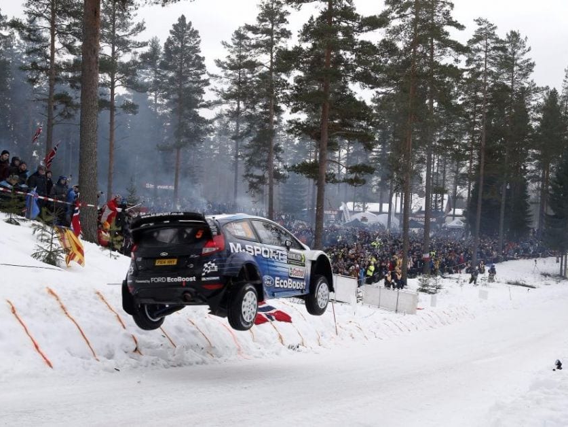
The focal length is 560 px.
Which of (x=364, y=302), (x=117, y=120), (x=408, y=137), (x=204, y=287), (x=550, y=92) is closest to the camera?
(x=204, y=287)

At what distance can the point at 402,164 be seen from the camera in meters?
34.3

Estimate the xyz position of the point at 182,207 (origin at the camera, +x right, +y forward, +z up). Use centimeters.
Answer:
(-916, 5041, 52)

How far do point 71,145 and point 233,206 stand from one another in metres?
31.6

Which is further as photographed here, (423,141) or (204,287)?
(423,141)

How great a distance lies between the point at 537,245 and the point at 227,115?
114 feet

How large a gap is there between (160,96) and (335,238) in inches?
828

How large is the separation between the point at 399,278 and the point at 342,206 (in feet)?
128

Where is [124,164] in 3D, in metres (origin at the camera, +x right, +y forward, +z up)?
(-20.89, 73.40, 6.44)

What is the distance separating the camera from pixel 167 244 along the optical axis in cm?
869

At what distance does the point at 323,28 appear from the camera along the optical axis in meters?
24.3

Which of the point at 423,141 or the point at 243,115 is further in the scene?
the point at 243,115

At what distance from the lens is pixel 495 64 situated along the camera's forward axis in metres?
45.0

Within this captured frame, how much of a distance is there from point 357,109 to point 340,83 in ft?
7.86

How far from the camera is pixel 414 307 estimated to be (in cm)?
2206

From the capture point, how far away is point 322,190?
25790 millimetres

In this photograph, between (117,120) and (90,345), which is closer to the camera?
(90,345)

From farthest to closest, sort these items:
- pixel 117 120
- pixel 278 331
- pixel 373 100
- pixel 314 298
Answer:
1. pixel 117 120
2. pixel 373 100
3. pixel 278 331
4. pixel 314 298

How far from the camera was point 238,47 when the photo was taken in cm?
4442

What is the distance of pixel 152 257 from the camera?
8743 millimetres

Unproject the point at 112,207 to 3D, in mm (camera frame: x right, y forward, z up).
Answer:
(-4786, 15684, 161)

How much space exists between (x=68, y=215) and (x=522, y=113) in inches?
1877

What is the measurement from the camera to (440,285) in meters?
30.2
